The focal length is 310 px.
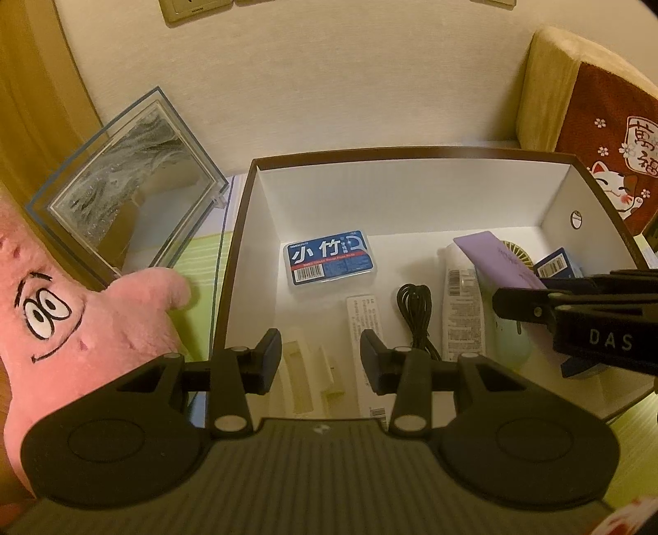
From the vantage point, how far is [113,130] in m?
0.26

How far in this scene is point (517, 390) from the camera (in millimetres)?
67

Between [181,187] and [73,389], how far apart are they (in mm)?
275

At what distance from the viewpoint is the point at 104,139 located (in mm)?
248

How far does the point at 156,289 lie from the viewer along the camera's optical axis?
229mm

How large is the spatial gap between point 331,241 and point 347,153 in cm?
8.8

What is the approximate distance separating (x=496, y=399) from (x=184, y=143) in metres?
0.40

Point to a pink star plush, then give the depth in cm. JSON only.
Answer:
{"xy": [82, 321], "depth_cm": 15.3}

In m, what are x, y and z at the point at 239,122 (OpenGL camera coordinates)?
(-0.110, 0.188, -0.374)

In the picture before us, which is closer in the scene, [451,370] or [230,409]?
[230,409]

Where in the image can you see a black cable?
[415,313]

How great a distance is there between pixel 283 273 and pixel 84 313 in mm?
202

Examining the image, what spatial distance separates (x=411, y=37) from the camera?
0.30m

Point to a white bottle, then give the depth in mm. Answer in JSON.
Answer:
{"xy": [463, 305], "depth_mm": 263}

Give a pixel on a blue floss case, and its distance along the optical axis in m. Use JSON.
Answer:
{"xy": [331, 261], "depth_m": 0.285}

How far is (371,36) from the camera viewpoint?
0.30m

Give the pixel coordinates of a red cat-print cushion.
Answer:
(609,157)

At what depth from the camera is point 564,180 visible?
25.5cm

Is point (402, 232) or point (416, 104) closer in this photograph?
point (402, 232)

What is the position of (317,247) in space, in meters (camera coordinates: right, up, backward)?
(-0.004, 0.013, -0.296)

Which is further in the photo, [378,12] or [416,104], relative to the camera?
[416,104]

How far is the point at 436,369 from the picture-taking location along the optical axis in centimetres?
8.8
